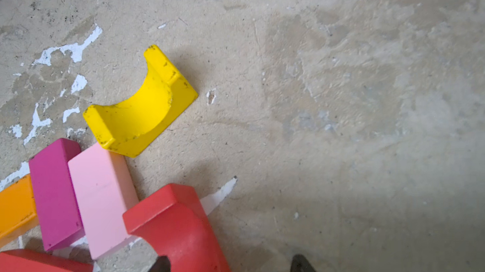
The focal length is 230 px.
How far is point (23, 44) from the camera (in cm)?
20.4
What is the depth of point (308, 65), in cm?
13.6
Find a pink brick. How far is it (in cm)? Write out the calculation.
Position in the image: (103, 186)
Edges: (93, 145), (119, 247)
Apparent size = √((119 - 93)² + (247 - 145)²) = 105 px
Actual size ≈ 6.1 cm
Distance from the camera = focal length × actual size / apparent size = 230 × 6.1 / 105 = 13.4 cm
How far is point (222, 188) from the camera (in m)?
0.13
